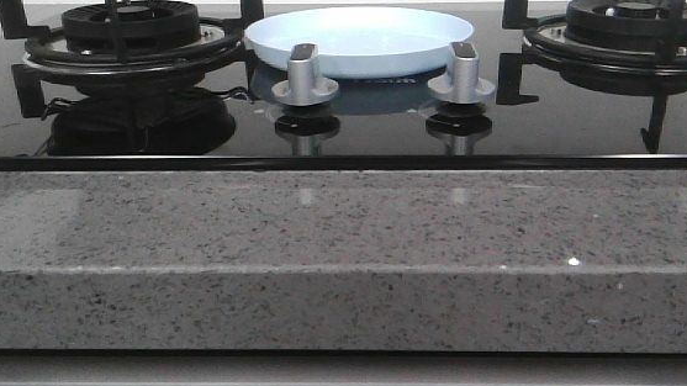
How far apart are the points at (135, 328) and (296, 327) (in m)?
0.066
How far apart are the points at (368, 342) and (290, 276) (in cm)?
4.3
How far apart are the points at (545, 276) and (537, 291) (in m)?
0.007
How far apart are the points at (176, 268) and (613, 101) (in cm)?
73.6
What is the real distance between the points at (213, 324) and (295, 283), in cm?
3.9
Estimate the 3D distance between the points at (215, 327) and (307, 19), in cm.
37.6
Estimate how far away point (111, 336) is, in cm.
24.7
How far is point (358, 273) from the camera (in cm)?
23.4
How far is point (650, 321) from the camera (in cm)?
24.0
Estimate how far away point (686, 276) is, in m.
0.233
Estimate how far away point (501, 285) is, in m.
0.235
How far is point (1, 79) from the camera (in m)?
0.839
